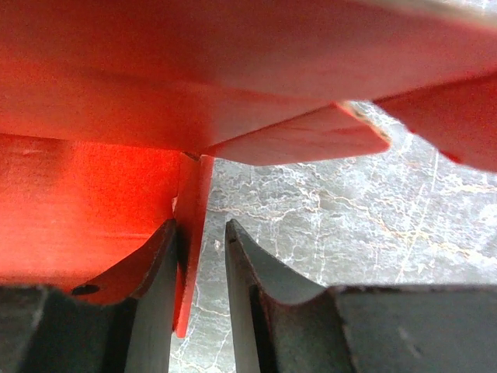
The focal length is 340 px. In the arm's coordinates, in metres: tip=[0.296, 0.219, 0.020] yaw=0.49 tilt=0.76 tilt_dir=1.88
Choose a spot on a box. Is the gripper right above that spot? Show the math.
Box: at (33, 195)
Where the gripper would land: (201, 225)
Offset right in the picture ≈ -0.073 m
Offset up in the picture ≈ 0.014 m
Picture right, in the arm's axes = (cos(yaw), sin(yaw)) = (cos(0.49), sin(0.49)) = (0.882, 0.471)
Picture up, in the arm's axes = (-sin(yaw), cos(yaw)) = (-0.471, 0.882)
Move = offset right · picture right + offset up · picture up = -0.073 · (0.882, 0.471) + 0.014 · (-0.471, 0.882) = (-0.071, -0.022) m
Target = tip + move = (0.296, 0.219) + (-0.071, -0.022) = (0.225, 0.197) m
Length of the move = √((-0.071)² + (-0.022)²) = 0.074 m
Lined up (within 0.02 m)? 0.074 ≥ 0.02, so no
